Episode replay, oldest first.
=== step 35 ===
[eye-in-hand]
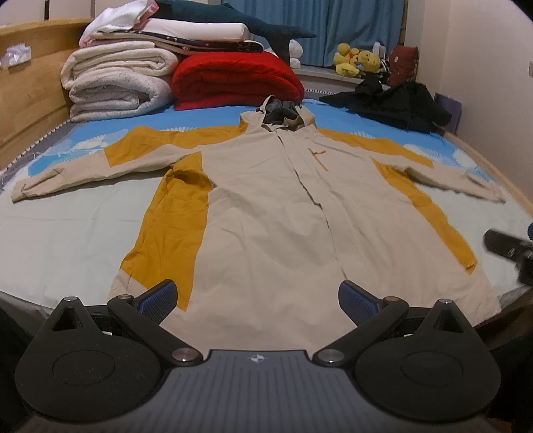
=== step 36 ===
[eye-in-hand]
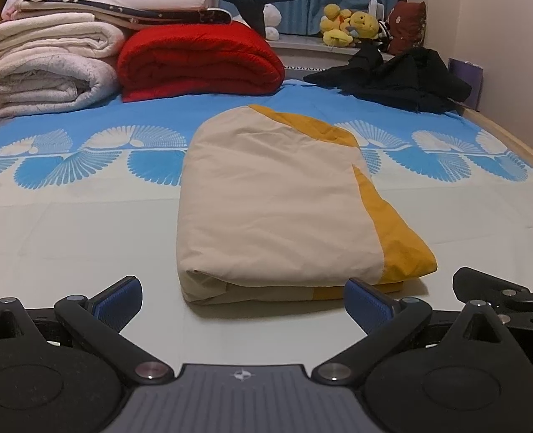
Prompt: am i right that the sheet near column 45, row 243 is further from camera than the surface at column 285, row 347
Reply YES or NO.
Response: YES.

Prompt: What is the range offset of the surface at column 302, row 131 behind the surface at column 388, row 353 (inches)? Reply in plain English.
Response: Approximately 18.1 inches.

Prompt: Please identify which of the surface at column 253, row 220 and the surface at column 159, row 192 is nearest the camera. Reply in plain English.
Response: That would be the surface at column 253, row 220.

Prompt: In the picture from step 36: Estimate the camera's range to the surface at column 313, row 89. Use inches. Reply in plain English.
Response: Somewhere near 45.3 inches.

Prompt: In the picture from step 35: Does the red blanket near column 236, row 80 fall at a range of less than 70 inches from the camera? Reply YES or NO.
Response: YES.

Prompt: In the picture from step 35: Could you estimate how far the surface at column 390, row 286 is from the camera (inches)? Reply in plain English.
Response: Looks like 12.3 inches.

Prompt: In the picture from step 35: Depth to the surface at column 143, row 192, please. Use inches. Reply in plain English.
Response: I'd estimate 18.6 inches.

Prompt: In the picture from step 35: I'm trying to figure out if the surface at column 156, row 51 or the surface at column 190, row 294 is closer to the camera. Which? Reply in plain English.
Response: The nearer one is the surface at column 190, row 294.

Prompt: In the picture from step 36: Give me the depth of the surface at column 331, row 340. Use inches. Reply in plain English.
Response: Its depth is about 12.1 inches.

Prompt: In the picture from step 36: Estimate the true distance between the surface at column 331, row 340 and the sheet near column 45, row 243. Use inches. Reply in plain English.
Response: Best guess: 16.6 inches.

